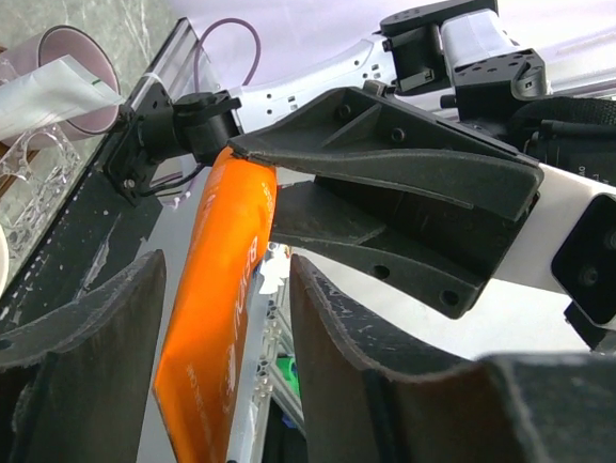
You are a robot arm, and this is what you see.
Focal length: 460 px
Query: Quick one: lateral offset from the jaws to the mauve cup?
(A) left: 14.4cm
(B) right: 14.4cm
Result: (A) left: 14.4cm
Query: What's the approach-axis offset to the mauve cup from the fingertips?
(A) 16.1cm
(B) 25.5cm
(C) 40.4cm
(D) 10.2cm
Result: (B) 25.5cm
